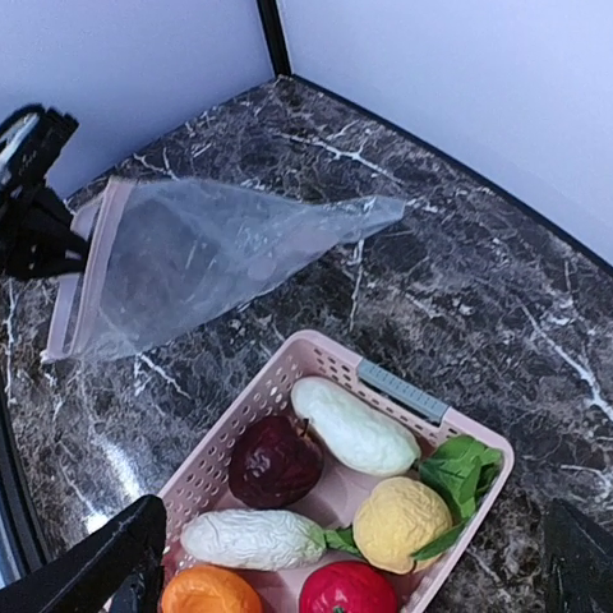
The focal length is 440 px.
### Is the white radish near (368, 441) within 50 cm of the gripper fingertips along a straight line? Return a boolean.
True

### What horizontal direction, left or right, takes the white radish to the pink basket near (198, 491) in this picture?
Left.

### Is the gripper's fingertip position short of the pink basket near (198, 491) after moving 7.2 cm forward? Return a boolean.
True

